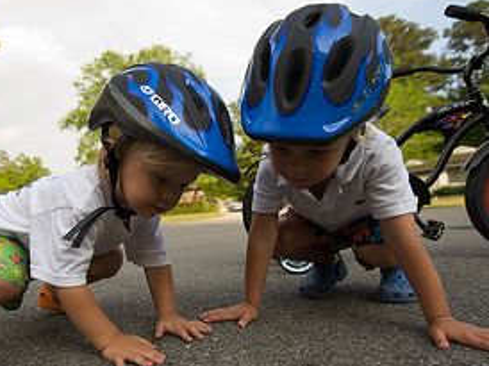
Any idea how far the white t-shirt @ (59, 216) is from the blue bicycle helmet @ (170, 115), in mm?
Looks like 263 millimeters.
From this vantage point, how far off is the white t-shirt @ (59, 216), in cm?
Estimated at 89.4 centimeters.
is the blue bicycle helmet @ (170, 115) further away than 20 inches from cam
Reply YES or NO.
YES
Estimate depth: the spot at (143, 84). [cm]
87.9 centimeters.
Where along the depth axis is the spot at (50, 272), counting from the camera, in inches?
34.2 inches, roughly.
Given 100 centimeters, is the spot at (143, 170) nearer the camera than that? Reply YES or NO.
YES
